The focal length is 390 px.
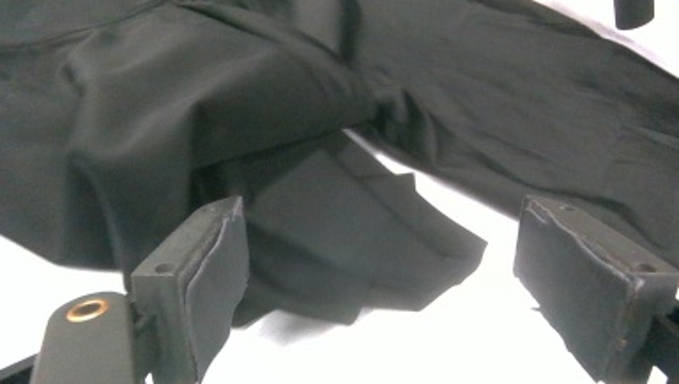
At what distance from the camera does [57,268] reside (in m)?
0.135

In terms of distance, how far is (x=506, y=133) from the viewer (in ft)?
0.716

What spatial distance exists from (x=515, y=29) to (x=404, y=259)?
217 millimetres

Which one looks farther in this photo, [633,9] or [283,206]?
[633,9]

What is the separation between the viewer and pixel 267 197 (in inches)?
6.11

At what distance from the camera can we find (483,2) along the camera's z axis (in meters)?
0.295

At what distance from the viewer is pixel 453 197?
18.5cm

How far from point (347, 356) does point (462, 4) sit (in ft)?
0.866

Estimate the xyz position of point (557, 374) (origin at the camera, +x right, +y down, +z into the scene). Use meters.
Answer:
(0.086, 0.072, 0.148)

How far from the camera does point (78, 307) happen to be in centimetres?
6.4

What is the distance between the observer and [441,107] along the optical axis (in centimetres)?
21.9

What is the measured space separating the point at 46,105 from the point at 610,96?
328 millimetres

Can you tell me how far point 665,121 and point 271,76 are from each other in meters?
0.267

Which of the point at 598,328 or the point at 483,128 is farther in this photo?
the point at 483,128

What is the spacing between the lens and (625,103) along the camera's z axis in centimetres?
25.7

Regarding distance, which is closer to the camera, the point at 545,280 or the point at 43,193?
the point at 545,280

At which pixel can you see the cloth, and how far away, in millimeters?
(389, 291), 153 millimeters

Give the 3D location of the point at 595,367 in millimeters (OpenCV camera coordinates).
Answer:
(48, 33, 70)
